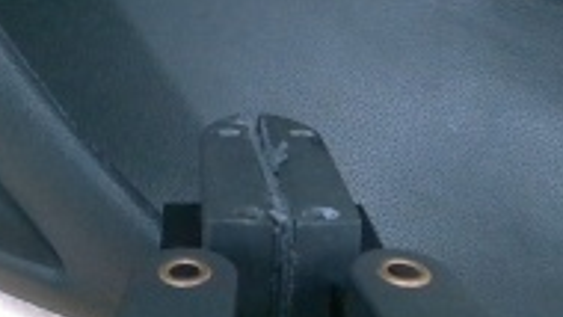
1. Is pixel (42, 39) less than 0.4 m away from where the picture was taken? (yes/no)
yes
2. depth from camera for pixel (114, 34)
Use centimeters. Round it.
16 cm
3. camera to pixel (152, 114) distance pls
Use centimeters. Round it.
15 cm
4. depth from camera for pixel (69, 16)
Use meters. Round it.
0.16 m
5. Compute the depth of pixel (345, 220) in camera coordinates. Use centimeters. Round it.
8 cm
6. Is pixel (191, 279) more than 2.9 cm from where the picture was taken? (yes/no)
yes
